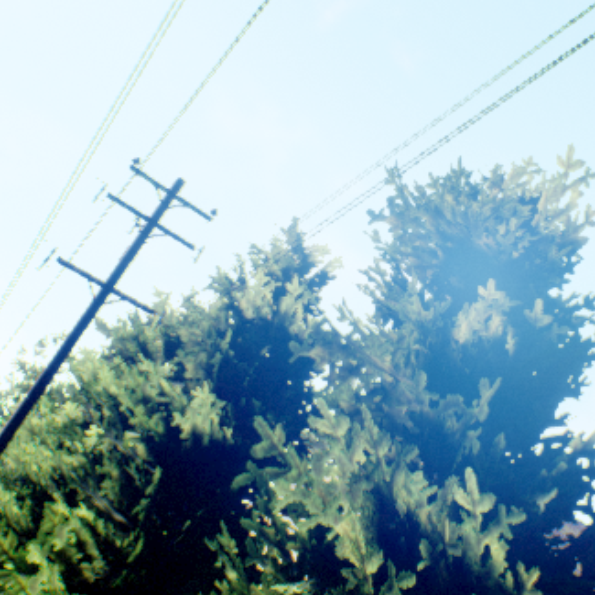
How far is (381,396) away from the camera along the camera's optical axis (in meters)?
5.08

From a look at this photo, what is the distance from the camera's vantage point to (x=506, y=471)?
12.3 ft

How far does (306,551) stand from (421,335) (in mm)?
1767

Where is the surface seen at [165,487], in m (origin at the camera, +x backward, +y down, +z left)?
(-9.32, 2.68, 1.78)

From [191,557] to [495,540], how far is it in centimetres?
676

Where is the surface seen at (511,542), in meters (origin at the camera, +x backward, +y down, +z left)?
(-3.89, 1.61, -1.44)

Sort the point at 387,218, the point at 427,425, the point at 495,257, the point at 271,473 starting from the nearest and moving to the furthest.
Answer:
the point at 427,425 → the point at 271,473 → the point at 495,257 → the point at 387,218

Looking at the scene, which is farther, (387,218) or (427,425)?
(387,218)

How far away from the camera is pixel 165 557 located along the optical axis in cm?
915

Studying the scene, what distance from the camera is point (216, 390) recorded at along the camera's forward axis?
972 centimetres

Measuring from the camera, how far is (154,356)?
15267 millimetres

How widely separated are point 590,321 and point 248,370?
5.64 meters

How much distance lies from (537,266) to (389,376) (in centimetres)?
163

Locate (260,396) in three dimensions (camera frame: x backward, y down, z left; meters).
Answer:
(-9.75, 1.51, 0.48)

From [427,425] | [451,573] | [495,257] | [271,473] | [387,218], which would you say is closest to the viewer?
[451,573]

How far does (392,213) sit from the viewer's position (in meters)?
5.76

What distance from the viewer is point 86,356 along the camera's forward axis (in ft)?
66.0

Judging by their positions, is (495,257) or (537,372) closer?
(537,372)

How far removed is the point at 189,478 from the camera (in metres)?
9.47

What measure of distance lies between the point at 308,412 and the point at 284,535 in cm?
492

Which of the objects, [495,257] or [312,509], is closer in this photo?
[312,509]

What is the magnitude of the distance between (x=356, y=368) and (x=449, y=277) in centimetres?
132

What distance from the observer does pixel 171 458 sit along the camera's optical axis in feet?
30.7
